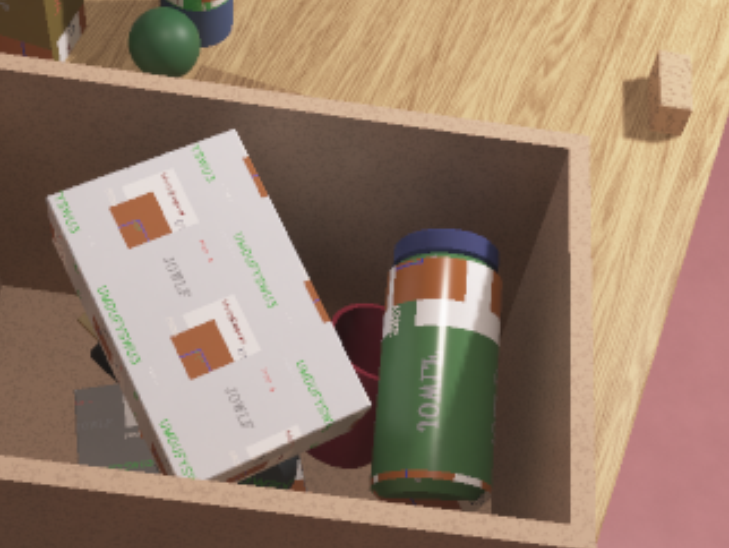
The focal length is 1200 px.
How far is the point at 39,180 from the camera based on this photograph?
30.05 inches

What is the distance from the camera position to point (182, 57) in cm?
96.2

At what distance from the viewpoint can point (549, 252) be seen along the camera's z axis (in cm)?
71.6

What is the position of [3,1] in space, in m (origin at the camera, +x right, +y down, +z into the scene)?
(-0.274, -0.206, 0.940)

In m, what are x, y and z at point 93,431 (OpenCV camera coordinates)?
(-0.173, 0.101, 0.767)

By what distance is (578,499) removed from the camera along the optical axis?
565 millimetres

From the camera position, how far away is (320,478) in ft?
2.615

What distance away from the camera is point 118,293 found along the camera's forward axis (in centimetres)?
61.3

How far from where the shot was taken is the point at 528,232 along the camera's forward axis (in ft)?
2.497

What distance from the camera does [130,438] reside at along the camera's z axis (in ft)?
2.505

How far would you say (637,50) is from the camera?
1.077 m

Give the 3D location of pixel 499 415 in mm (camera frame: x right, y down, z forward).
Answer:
(92, 97, 818)
